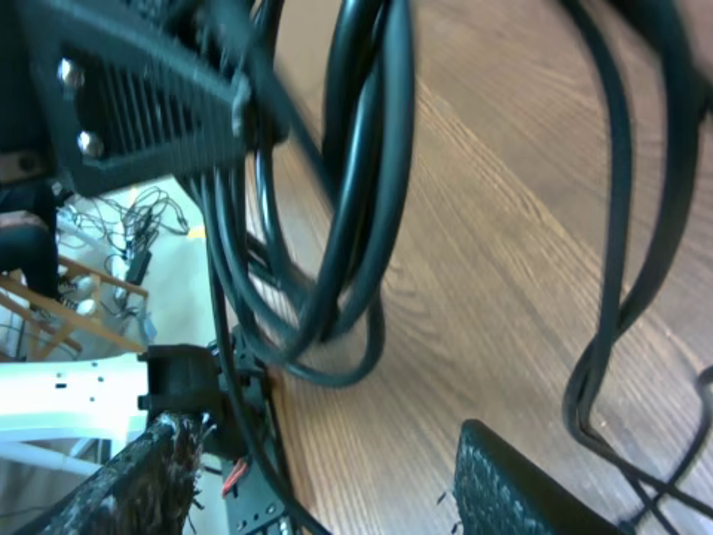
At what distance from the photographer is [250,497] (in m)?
0.473

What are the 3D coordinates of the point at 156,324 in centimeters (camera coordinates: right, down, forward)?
(-92.7, 26.5, 218.8)

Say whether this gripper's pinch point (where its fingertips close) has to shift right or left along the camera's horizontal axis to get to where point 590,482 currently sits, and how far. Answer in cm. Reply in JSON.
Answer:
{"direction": "right", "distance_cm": 18.0}

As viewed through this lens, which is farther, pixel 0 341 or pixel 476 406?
pixel 0 341

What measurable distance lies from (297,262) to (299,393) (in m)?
0.189

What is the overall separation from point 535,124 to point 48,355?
7.737 feet

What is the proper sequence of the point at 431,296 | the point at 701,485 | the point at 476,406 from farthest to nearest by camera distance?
1. the point at 431,296
2. the point at 476,406
3. the point at 701,485

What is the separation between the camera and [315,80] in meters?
0.859

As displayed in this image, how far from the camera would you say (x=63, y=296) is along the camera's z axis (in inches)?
80.40

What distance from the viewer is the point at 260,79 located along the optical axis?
11.8 centimetres

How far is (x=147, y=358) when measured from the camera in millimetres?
421

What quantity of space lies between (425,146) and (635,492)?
1.471ft

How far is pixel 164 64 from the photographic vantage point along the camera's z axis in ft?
0.404

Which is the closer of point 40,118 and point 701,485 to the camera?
point 40,118

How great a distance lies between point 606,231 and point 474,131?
23.0 centimetres

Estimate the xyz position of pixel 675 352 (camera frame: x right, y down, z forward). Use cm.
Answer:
(24.7, 6.6, 38.5)

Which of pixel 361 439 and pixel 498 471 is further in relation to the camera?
pixel 361 439

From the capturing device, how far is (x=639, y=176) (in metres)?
0.475

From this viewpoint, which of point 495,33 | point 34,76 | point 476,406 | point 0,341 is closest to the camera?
point 34,76

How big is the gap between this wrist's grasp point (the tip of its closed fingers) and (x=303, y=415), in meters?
0.453

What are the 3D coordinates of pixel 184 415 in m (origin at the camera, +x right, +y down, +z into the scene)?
(-0.149, 0.128, 0.411)

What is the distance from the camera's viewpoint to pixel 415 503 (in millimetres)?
423

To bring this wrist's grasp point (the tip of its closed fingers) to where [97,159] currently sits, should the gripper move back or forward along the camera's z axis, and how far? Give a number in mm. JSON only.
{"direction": "forward", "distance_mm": 56}

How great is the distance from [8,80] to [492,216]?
18.49 inches

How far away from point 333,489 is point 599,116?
47.8 centimetres

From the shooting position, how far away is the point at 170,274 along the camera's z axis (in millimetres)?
2345

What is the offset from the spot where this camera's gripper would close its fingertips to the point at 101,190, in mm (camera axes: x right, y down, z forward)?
(-80, -60, 61)
